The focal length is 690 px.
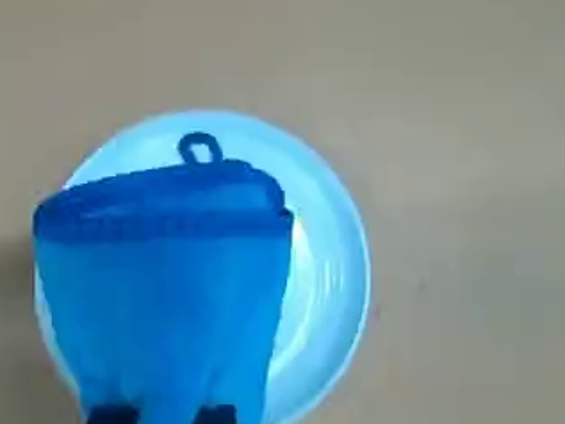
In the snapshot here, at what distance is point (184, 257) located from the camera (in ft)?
0.460

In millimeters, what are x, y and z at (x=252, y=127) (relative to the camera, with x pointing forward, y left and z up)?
(413, 19, 50)

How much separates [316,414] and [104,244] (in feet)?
1.070

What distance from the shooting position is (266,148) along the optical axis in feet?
1.381

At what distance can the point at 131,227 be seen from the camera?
13.9 centimetres

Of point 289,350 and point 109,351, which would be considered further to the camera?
point 289,350

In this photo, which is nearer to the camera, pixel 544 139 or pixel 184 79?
pixel 184 79

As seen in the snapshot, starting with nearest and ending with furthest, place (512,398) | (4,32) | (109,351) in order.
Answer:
1. (109,351)
2. (4,32)
3. (512,398)

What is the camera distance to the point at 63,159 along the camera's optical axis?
0.413 m

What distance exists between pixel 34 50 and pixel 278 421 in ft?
0.888

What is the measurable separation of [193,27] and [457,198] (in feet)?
0.662

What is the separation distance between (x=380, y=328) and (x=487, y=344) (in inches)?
2.85

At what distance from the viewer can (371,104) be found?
453mm

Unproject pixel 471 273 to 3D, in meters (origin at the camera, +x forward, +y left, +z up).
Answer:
(0.461, -0.121, -0.040)

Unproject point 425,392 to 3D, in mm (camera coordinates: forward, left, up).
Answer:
(452, -90, -116)

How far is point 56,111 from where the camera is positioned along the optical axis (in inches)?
16.29

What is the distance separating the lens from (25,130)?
410mm

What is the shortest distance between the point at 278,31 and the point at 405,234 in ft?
0.502

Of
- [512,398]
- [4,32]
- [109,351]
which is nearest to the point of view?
[109,351]

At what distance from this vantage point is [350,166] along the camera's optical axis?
1.471 feet

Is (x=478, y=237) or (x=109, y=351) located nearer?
(x=109, y=351)

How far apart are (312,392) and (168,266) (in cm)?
29.5

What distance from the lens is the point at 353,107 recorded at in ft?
1.478
